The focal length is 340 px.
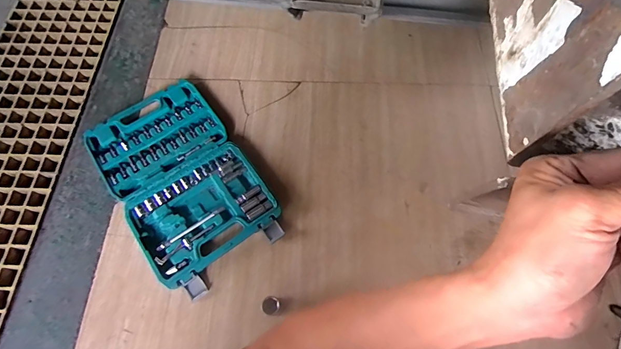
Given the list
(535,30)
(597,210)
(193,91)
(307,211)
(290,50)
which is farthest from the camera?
(290,50)

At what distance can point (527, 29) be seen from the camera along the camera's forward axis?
0.810 ft

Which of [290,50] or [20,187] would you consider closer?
[20,187]

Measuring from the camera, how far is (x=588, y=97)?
0.590 feet

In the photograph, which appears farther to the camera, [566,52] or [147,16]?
[147,16]

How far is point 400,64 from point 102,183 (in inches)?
26.71

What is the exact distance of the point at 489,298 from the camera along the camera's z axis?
0.666ft

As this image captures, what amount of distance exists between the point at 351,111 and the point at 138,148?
0.438m

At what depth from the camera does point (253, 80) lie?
780mm

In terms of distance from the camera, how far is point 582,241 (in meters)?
0.169

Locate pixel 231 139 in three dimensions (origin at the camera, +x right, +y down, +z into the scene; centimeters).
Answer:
(-16.3, -7.2, 71.7)

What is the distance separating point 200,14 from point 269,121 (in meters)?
0.365

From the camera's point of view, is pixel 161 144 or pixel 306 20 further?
pixel 306 20

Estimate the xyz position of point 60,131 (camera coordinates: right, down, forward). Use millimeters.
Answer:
(-525, -90, 729)

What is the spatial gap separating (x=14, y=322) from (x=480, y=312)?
27.98 inches

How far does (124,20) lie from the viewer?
84.9 cm

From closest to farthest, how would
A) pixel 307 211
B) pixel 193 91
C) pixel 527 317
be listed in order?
pixel 527 317 → pixel 307 211 → pixel 193 91

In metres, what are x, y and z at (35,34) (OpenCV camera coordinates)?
(-0.626, -0.320, 0.791)

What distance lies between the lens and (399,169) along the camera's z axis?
69.7 cm

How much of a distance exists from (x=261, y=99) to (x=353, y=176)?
10.53 inches

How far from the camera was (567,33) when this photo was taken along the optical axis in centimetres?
20.2

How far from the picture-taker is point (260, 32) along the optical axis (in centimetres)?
84.2

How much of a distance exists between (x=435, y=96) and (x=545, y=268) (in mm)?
636
